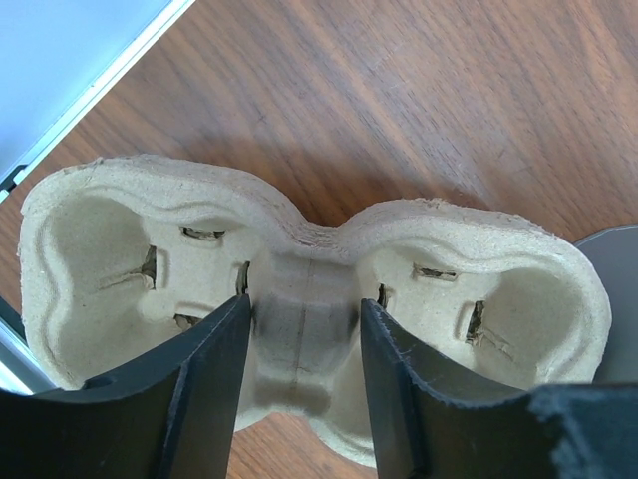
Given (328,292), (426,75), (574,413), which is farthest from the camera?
(426,75)

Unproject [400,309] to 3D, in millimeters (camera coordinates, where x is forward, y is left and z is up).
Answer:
(168, -32, -29)

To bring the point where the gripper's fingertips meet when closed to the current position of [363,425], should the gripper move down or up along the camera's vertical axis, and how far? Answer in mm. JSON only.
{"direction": "down", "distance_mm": 43}

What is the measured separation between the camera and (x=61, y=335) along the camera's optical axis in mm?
145

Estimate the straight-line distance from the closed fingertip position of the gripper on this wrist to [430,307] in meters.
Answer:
0.057

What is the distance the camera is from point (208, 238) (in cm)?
16.6

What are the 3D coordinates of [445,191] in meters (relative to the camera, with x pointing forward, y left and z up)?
(0.194, -0.060, 0.026)

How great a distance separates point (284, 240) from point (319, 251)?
0.012m

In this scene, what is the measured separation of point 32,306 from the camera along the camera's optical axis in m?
0.141

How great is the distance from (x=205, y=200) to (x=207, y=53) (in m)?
0.092

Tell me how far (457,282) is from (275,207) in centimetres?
8.2

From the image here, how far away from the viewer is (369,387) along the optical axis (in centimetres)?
12.0

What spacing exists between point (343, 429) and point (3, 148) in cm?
24.7

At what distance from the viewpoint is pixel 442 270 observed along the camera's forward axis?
158 millimetres

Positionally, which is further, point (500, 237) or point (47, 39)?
point (47, 39)

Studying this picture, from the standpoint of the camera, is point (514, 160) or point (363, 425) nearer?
point (363, 425)

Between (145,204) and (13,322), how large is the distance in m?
0.175

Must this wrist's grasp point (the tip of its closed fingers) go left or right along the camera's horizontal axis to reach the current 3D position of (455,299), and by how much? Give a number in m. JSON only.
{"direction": "right", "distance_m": 0.064}

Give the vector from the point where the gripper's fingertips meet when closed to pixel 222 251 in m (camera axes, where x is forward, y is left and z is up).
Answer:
(0.018, 0.036, 0.020)

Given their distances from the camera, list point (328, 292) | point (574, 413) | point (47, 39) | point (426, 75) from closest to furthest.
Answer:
1. point (574, 413)
2. point (328, 292)
3. point (426, 75)
4. point (47, 39)

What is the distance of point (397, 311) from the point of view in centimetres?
16.7

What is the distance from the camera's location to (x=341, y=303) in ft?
0.428

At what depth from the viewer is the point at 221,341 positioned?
10.5 centimetres

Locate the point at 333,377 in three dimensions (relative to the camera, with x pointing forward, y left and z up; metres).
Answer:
(0.141, -0.003, -0.049)

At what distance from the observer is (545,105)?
0.180m

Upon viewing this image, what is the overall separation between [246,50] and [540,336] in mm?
178

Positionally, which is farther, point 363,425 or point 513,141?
point 513,141
